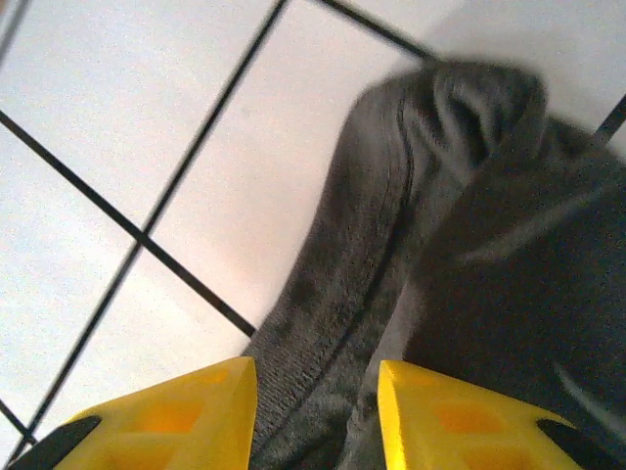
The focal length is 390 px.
- What is the depth value of pixel (418, 445)? Don't use digits.
- Six centimetres
- Say the depth of pixel (458, 439). Don't use digits.
- Six centimetres
- Is pixel (397, 416) or is pixel (160, 330) the farther one from the camera?
- Pixel (160, 330)
- Would you say pixel (450, 448) is behind pixel (63, 337), depth-wise, from the camera's view? (yes/no)
- No
